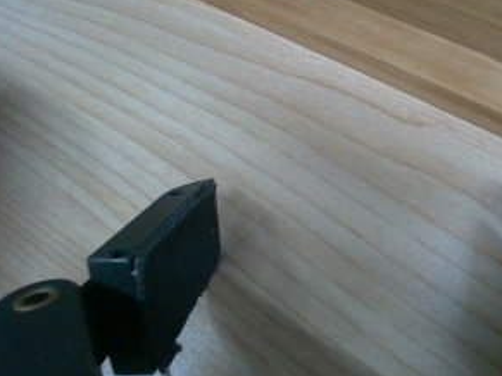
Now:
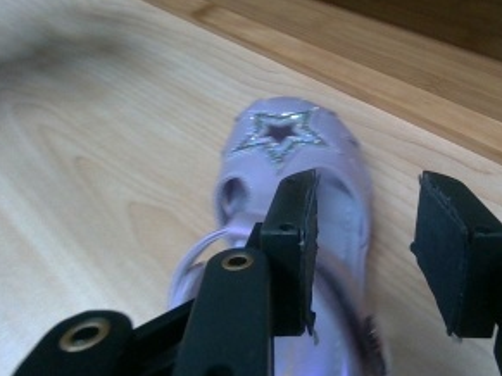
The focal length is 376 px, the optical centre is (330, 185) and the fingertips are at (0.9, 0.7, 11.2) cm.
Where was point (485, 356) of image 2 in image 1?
out of view
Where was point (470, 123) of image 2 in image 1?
[391, 40]
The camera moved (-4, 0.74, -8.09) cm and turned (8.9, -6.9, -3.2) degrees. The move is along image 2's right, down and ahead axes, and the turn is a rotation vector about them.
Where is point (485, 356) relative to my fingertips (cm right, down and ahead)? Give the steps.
In image 1: out of view, so can't triangulate
Estimated depth ≈ 14.8 cm
Right of the camera = (x - centre x) * depth / focal length = (485 - 330) * 14.8 / 376 = 6.1 cm
Down from the camera = (y - centre y) * depth / focal length = (356 - 185) * 14.8 / 376 = 6.7 cm
Offset = (right, down, depth) - fingertips = (6.1, 6.7, 14.8) - (0.9, 0.7, 11.2) = (5.2, 6.0, 3.6) cm
If I closed now, would that point be between the fingertips? no
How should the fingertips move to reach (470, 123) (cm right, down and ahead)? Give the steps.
In image 1: (391, 40)
Lens distortion: small
Without the rotation = (391, 40) rotated by (-8.9, 6.9, 3.2) degrees = (441, 106)
Disparity in x = 441 - 470 = -29 px
Pixels from centre = 441 - 330 = 111 px
Depth = (focal length * move right - pixels from centre * move ahead) / disparity = (376 * (-4) - 111 * (-8.09)) / (-29) = (-1504 - (-897.99)) / (-29) = -606.01 / (-29) = 20.9 cm
Right of the camera = (x - centre x) * depth / focal length = (470 - 330) * 20.9 / 376 = 7.8 cm
Down from the camera = (y - centre y) * depth / focal length = (123 - 185) * 20.9 / 376 = -3.4 cm
Offset = (right, down, depth) - fingertips = (7.8, -3.4, 20.9) - (0.9, 0.7, 11.2) = (6.9, -4.1, 9.7) cm
If I closed now, would that point be between the fingertips? no
